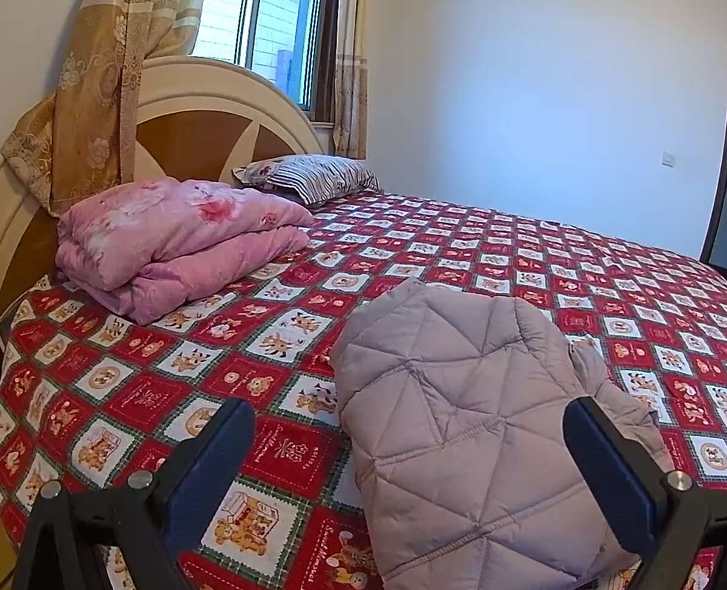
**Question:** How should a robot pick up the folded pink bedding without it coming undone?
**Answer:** Grip several layers together and lift slowly.

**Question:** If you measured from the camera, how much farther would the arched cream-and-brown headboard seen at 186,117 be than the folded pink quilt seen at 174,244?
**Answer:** 399 mm

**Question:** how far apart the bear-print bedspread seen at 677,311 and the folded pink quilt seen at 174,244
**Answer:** 1120 mm

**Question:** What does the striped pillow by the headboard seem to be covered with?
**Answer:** It seems to be covered with soft fabric.

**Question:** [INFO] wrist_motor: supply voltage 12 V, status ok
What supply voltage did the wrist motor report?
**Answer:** 12 V

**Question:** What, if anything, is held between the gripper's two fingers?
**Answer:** The gripper doesn't appear to be holding anything, as its fingers are wide open.

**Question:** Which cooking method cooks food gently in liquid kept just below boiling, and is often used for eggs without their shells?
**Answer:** Poaching

